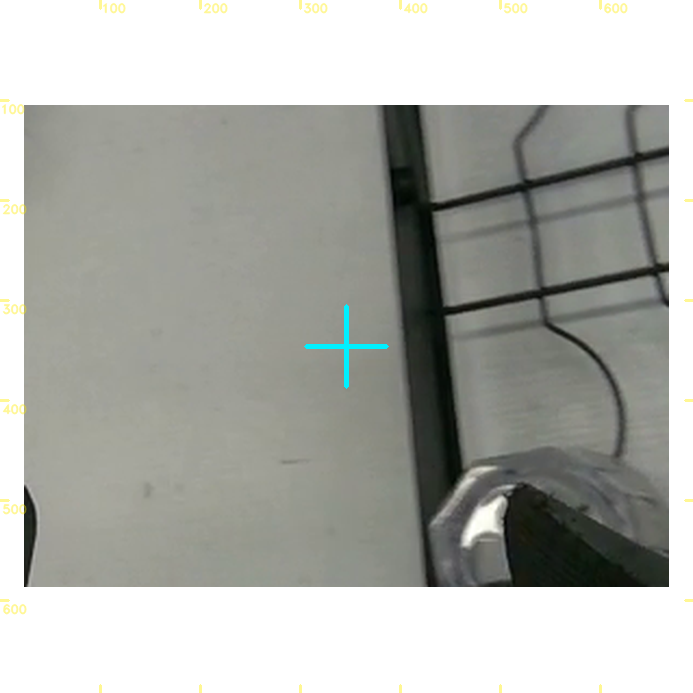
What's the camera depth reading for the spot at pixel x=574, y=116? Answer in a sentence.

In this image, the depth of the spot at pixel x=574, y=116 is roughly 31.3 cm.

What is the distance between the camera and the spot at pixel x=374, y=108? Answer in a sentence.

The depth of the spot at pixel x=374, y=108 is 34.1 cm.

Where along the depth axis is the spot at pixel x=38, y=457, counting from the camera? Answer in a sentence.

The distance from the camera to the spot at pixel x=38, y=457 is 35.2 cm.

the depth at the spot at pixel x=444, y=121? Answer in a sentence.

The distance between the lens and the spot at pixel x=444, y=121 is 32.9 cm.

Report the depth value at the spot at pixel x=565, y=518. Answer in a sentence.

In this image, the depth of the spot at pixel x=565, y=518 is roughly 13.2 cm.

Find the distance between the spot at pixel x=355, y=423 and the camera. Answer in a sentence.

From the viewpoint of this photo, the spot at pixel x=355, y=423 is 31.3 cm away.

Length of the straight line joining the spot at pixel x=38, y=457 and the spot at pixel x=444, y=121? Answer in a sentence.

The distance from the spot at pixel x=38, y=457 to the spot at pixel x=444, y=121 is 21.4 cm.

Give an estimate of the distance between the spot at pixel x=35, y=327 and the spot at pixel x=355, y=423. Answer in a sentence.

In the real scene, the spot at pixel x=35, y=327 and the spot at pixel x=355, y=423 are separated by 15.5 cm, point to point.

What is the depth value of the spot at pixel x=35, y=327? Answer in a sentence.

The spot at pixel x=35, y=327 sits 36.8 cm from the camera.

